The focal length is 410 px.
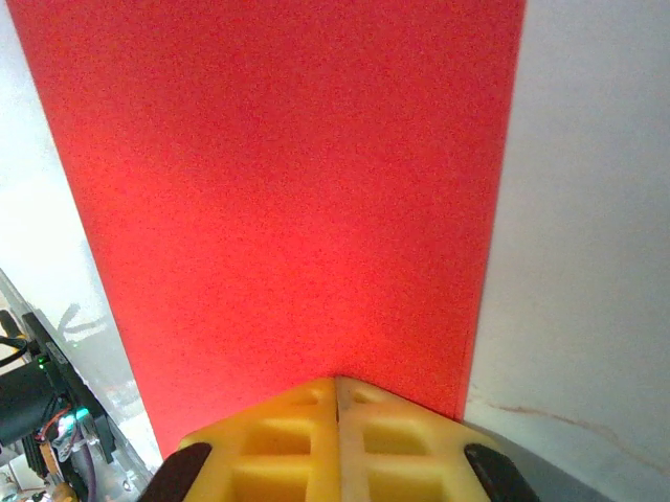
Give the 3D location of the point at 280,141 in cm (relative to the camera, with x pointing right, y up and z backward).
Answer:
(-0.9, 2.0, -7.3)

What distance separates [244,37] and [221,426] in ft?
0.219

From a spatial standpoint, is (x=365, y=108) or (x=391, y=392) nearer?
(x=365, y=108)

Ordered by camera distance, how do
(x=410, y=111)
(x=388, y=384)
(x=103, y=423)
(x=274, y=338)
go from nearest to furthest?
(x=410, y=111) < (x=388, y=384) < (x=274, y=338) < (x=103, y=423)

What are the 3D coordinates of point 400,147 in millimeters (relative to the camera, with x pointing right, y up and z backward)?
(10, 15, -58)

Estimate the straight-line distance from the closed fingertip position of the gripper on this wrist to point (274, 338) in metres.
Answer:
0.021

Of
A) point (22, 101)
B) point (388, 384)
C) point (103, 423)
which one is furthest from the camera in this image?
point (103, 423)

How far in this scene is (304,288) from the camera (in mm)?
85

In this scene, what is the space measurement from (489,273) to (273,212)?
0.043 metres

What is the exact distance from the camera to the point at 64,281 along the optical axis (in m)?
0.270

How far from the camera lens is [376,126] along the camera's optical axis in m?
0.059

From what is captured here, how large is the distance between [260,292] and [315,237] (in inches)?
1.05

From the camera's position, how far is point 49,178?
0.204 meters

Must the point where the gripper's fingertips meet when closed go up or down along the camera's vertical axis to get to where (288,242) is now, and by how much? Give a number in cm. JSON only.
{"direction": "up", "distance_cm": 3.5}

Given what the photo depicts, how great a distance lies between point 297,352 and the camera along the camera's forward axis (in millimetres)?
96

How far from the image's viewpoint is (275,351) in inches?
4.02

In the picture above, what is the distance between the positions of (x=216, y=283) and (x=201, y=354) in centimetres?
3.7

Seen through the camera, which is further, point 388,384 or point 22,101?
point 22,101

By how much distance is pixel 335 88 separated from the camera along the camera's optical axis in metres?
0.061

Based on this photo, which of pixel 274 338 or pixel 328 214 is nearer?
pixel 328 214

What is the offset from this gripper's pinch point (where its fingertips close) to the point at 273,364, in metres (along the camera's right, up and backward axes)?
(-0.016, 0.005, -0.011)

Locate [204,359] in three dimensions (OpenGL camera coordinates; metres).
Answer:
(-0.042, -0.035, -0.134)

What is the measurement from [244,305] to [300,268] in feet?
0.092

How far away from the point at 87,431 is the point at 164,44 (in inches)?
16.45

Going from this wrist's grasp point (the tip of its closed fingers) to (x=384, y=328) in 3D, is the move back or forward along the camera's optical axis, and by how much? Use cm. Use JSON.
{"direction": "back", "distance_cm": 2.0}

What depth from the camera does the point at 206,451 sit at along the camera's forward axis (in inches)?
2.42

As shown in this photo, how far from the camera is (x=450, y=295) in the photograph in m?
0.062
